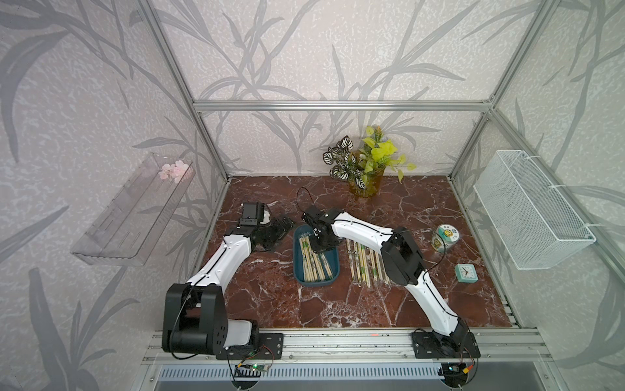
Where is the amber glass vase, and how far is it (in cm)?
(371, 181), 118.4 cm
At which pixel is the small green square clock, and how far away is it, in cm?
(464, 273), 88.2 cm
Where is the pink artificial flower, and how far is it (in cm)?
(175, 172), 77.7 cm
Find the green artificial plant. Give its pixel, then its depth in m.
(375, 153), 0.979 m
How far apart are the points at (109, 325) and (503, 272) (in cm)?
128.9
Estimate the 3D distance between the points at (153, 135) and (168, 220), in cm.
31.1
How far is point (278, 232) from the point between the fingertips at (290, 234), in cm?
10.1
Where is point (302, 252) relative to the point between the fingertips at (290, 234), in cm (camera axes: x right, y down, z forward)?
3.4, 8.1, 6.8
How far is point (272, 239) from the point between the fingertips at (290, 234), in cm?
11.8
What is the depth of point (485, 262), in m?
0.959
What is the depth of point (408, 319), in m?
0.803
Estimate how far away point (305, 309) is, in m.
0.825
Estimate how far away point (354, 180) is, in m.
0.965
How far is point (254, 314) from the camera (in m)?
0.818
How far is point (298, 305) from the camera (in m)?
0.832
